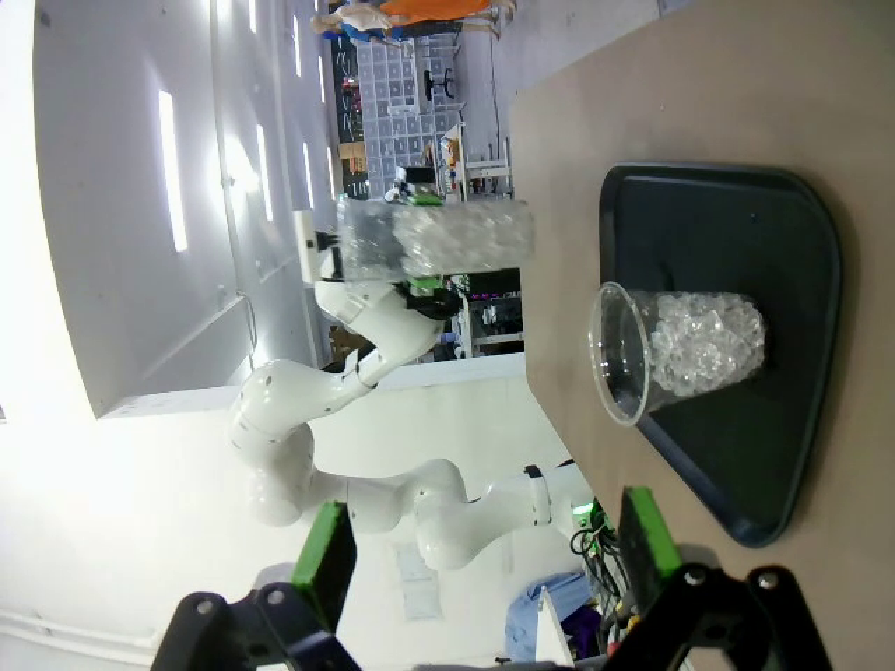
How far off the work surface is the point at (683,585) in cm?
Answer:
18.8
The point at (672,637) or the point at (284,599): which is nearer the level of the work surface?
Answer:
point at (672,637)
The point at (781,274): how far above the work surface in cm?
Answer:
0.0
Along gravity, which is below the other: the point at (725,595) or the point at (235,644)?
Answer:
point at (725,595)
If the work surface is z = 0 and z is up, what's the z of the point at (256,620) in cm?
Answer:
28.0
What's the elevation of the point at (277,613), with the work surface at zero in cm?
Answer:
27.3
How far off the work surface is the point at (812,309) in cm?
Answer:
0.0
